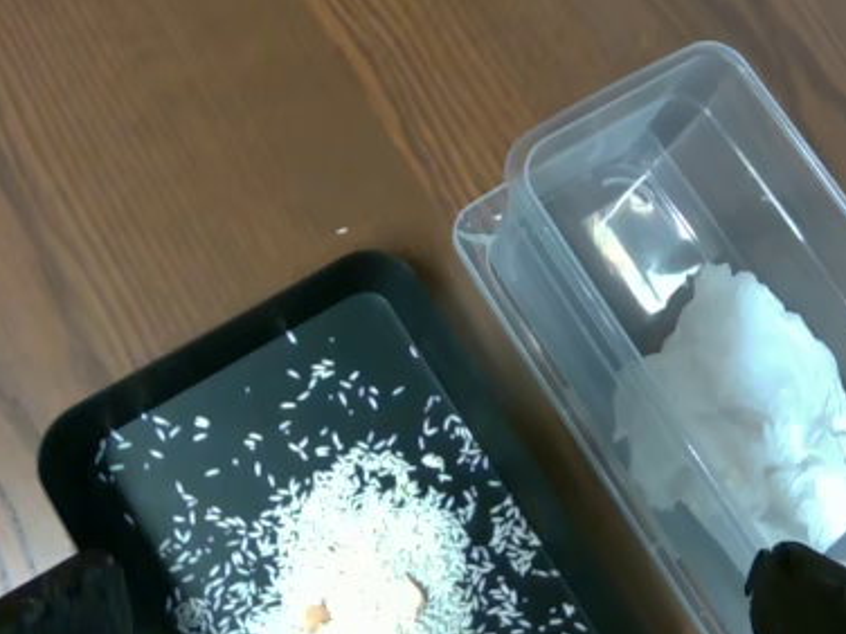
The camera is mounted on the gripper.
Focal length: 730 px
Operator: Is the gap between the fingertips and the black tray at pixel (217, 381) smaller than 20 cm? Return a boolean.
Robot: False
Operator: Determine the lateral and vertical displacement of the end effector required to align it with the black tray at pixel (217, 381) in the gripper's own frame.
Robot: 11.0 cm left and 11.4 cm down
